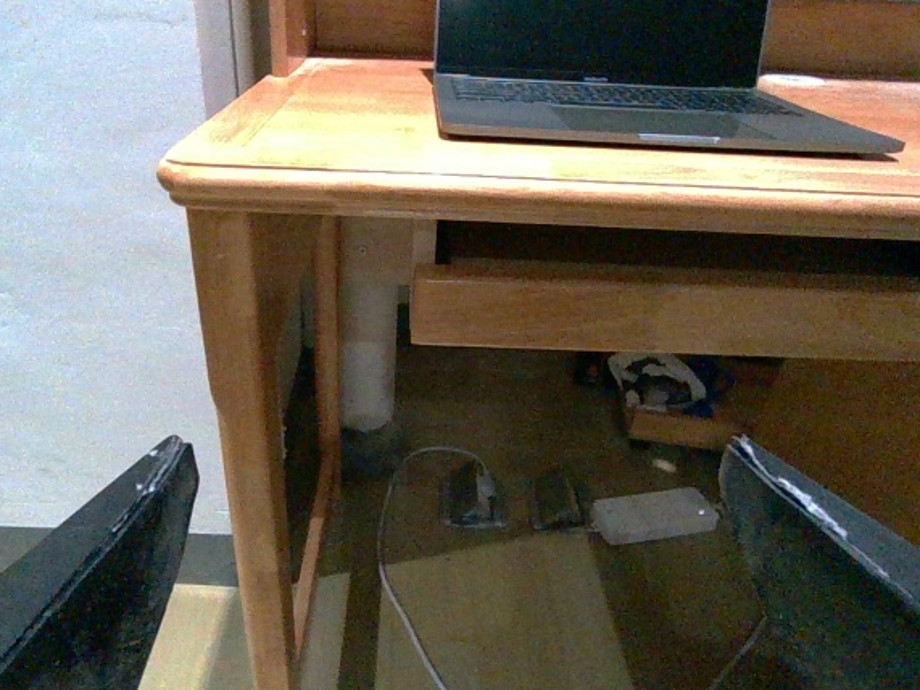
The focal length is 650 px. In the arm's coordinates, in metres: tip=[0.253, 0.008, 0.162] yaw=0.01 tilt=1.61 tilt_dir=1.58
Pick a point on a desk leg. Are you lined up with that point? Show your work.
Desk leg: at (252, 257)
Spot straight below the gripper: (442, 657)
Gap right in the picture ≈ -0.098 m
Gap up in the picture ≈ 0.292 m
Picture right, in the arm's axes = (cos(yaw), sin(yaw)) = (cos(0.01), sin(0.01)) = (1.000, 0.010)
Picture up, in the arm's axes = (-sin(yaw), cos(yaw)) = (-0.010, 1.000)
Move = gap right * picture right + gap up * picture up = -0.098 * (1.000, 0.010) + 0.292 * (-0.010, 1.000) = (-0.101, 0.291) m
New position = tip + move = (0.253, 0.008) + (-0.101, 0.291) = (0.152, 0.299) m
Distance to move = sqrt((-0.101)^2 + 0.291^2) = 0.308 m
Lined up (within 0.02 m)? 0.308 >= 0.02, so no
